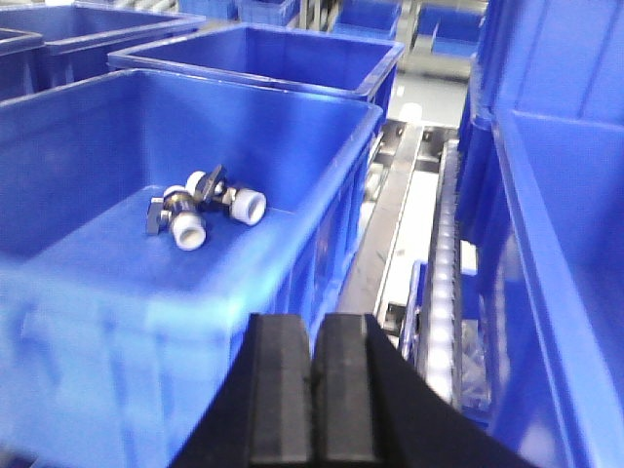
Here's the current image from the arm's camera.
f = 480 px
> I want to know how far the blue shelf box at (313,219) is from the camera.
about 31.9 centimeters
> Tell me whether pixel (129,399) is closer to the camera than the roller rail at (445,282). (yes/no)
yes
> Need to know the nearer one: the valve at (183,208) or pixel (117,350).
pixel (117,350)
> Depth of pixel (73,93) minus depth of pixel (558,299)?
about 25.6 centimeters
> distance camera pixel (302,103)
about 58.2 centimeters
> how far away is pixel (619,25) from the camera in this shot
about 51.1 centimeters
